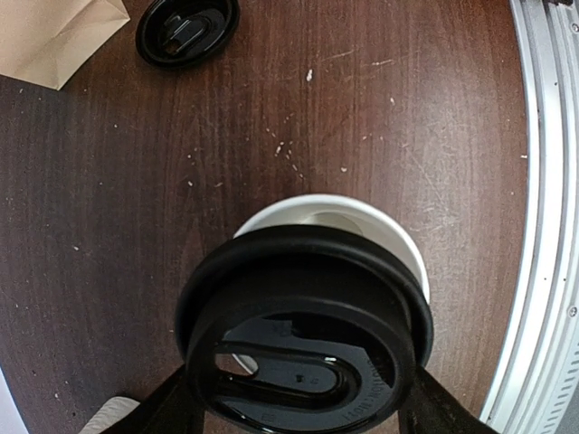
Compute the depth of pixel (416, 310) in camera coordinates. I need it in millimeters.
~83 mm
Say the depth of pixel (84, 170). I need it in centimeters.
~24.1 cm
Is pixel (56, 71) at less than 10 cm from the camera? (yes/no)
no
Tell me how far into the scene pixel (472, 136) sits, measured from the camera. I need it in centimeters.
~20.0 cm
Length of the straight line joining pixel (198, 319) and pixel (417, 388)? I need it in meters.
~0.066 m
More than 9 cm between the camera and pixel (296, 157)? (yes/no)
yes
